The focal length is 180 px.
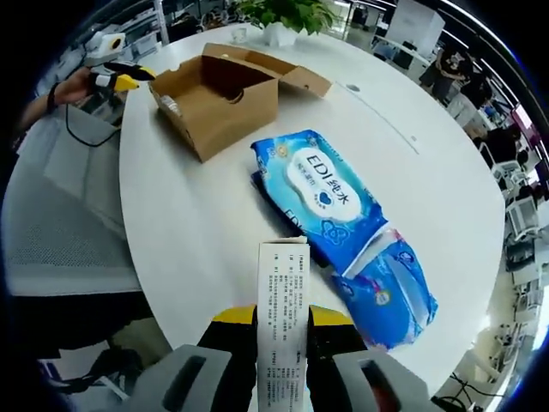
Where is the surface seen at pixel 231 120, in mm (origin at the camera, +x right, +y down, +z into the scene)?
(-73, -144, 223)

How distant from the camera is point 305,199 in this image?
19.2 centimetres

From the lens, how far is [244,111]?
0.225 m

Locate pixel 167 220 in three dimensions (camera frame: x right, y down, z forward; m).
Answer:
(-0.160, -0.002, 0.219)

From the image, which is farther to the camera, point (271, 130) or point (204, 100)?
point (204, 100)

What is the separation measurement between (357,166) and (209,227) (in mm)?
240

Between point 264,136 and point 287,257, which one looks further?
point 264,136

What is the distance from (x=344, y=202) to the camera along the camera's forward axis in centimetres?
20.1

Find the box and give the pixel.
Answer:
(214, 90)

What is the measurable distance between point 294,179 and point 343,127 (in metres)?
0.197

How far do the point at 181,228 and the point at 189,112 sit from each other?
0.857ft

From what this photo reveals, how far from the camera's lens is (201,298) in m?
0.189

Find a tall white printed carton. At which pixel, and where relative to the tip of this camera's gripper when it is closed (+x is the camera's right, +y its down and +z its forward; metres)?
(282, 318), offset (-0.011, -0.006, -0.044)

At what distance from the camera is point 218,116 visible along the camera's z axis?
0.201 metres

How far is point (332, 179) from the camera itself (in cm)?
20.9

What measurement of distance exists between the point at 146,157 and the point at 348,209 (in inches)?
13.92

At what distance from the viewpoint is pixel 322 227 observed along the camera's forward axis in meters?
0.186

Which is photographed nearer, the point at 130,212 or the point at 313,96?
the point at 130,212

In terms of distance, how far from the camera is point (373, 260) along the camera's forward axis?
6.53 inches
